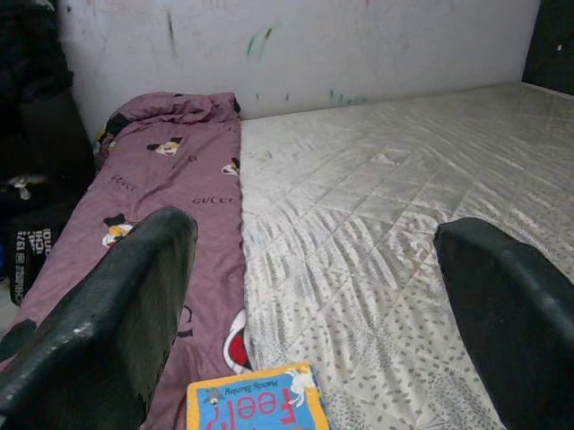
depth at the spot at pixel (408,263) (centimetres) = 66
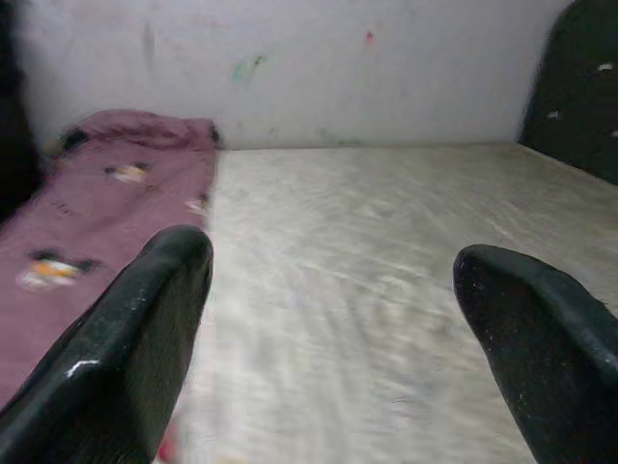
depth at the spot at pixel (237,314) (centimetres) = 66
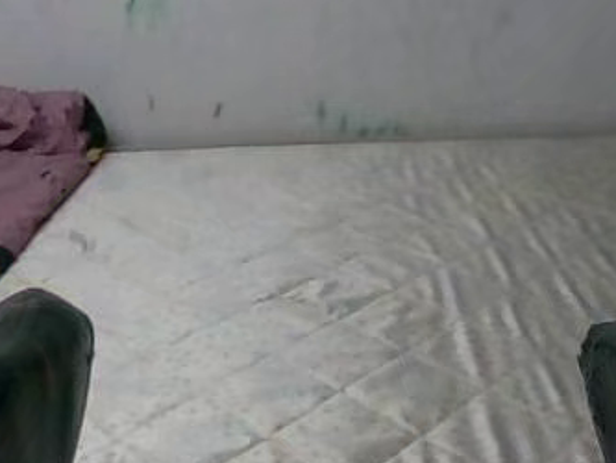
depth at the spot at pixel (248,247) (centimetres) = 100
